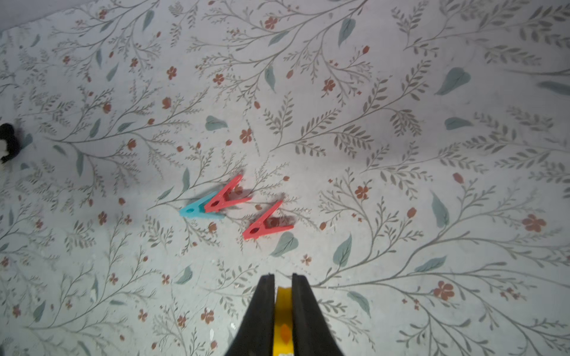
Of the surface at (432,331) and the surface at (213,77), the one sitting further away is the surface at (213,77).
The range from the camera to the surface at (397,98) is 0.20 m.
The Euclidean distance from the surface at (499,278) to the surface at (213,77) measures 0.35 m.
